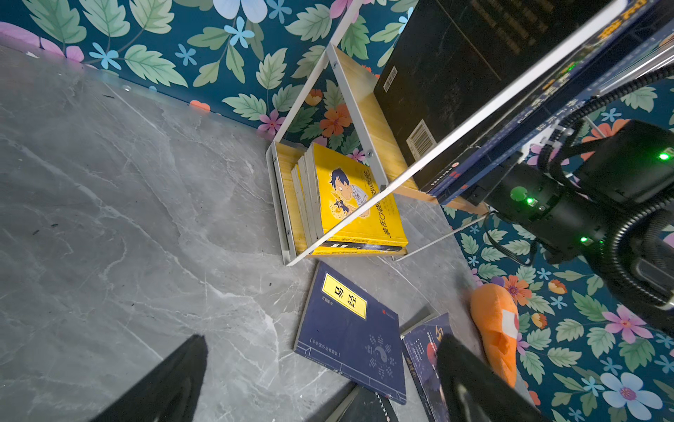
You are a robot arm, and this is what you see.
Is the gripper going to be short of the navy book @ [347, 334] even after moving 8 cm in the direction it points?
Yep.
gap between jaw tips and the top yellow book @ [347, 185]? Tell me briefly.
Roughly 32.2 cm.
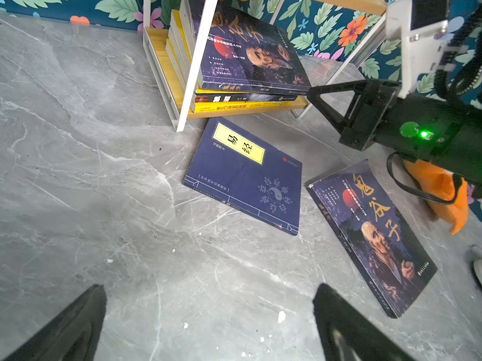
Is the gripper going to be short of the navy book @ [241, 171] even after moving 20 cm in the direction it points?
Yep.
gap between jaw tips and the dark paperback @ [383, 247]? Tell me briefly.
Roughly 39.5 cm.
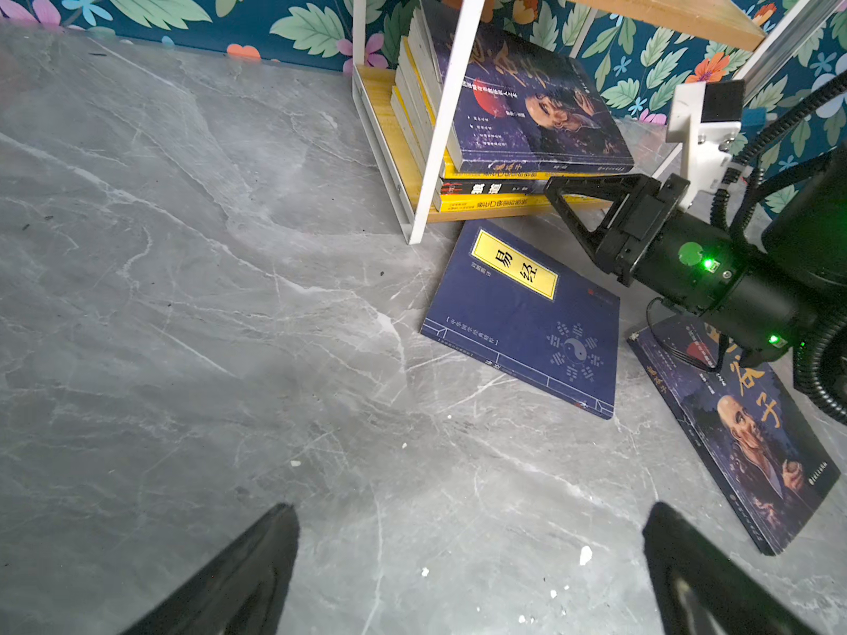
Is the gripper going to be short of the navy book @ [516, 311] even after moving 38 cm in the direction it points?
Nope.
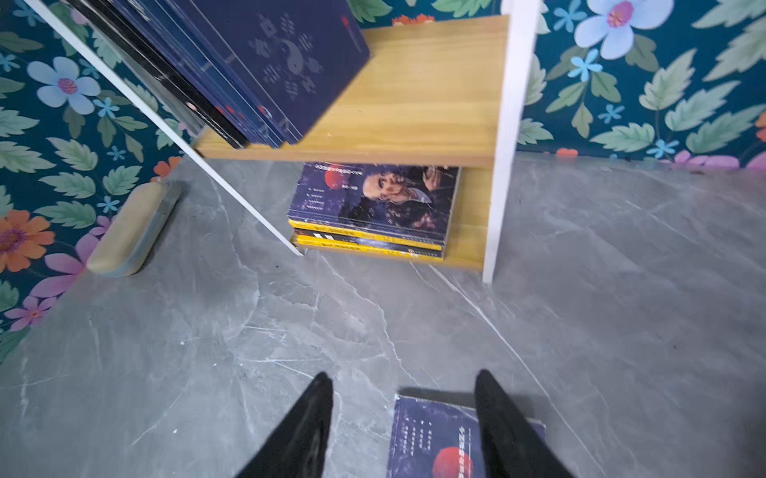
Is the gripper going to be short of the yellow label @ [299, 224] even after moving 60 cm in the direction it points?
Nope.
